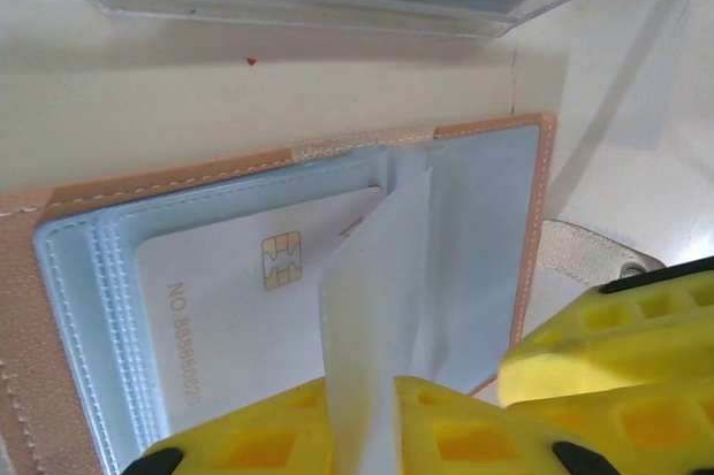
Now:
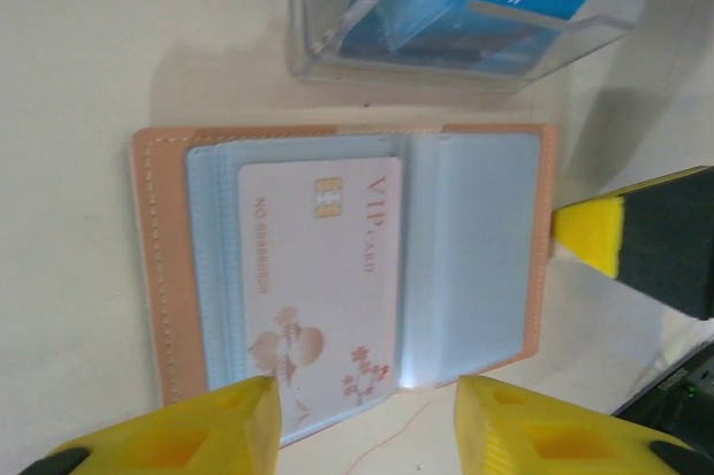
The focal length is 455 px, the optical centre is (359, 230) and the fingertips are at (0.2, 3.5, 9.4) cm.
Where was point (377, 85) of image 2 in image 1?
[263, 26]
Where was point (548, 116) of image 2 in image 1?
[536, 74]
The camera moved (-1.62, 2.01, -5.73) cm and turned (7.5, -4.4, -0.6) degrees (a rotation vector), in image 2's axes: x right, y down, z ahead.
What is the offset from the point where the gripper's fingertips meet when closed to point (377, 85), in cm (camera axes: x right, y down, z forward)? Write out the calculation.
Match in image 1: (263, 26)
Lens distortion: small
Corrected for the turn = (263, 26) rotated by (-7.5, 4.4, 0.6) degrees = (304, 95)
Shift in x = 304 - 377 = -73 px
Pixels from centre = 304 - 359 = -55 px
Depth = (focal length * move right - pixels from centre * move ahead) / shift = (455 * (-1.62) - (-55) * (-5.73)) / (-73) = (-737.1 - 315.15) / (-73) = -1052.25 / (-73) = 14.4 cm
Right of the camera = (x - centre x) * depth / focal length = (377 - 359) * 14.4 / 455 = 0.6 cm
Down from the camera = (y - centre y) * depth / focal length = (85 - 230) * 14.4 / 455 = -4.6 cm
From the fingertips = (right, down, depth) - fingertips = (0.6, -4.6, 14.4) - (0.2, 3.5, 9.4) = (0.4, -8.1, 5.0) cm
Between the fingers? no
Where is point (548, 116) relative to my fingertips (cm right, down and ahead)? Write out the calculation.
Match in image 1: (536, 74)
Lens distortion: small
Corrected for the turn = (536, 74) rotated by (-7.5, 4.4, 0.6) degrees = (572, 136)
Shift in x = 572 - 548 = 24 px
Pixels from centre = 572 - 359 = 213 px
Depth = (focal length * move right - pixels from centre * move ahead) / shift = (455 * (-1.62) - 213 * (-5.73)) / 24 = (-737.1 - (-1220.49)) / 24 = 483.39 / 24 = 20.1 cm
Right of the camera = (x - centre x) * depth / focal length = (548 - 359) * 20.1 / 455 = 8.3 cm
Down from the camera = (y - centre y) * depth / focal length = (116 - 230) * 20.1 / 455 = -5.0 cm
From the fingertips = (right, down, depth) - fingertips = (8.3, -5.0, 20.1) - (0.2, 3.5, 9.4) = (8.1, -8.5, 10.7) cm
Between the fingers? no
